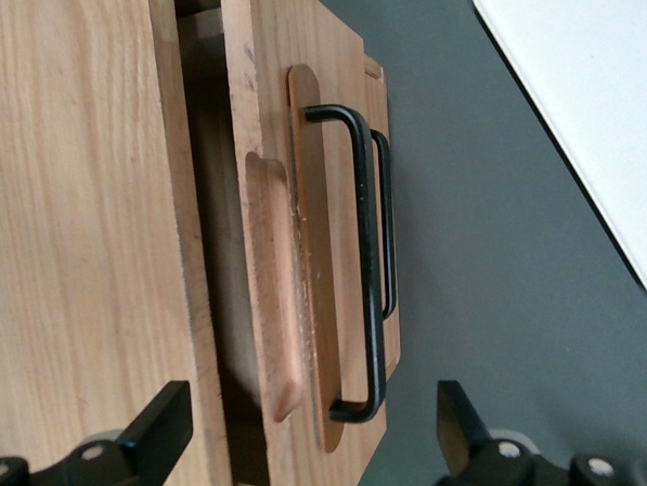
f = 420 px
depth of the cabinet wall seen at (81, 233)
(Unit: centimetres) About 22.4 centimetres.
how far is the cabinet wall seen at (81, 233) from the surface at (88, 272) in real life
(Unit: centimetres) They're about 2.1 centimetres apart.
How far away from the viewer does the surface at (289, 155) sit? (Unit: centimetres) Looks like 19.9 centimetres.
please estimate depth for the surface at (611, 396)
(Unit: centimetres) It's 42.1 centimetres away.
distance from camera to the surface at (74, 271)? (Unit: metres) The depth is 0.232 metres.
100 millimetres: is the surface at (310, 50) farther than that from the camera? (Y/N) Y.
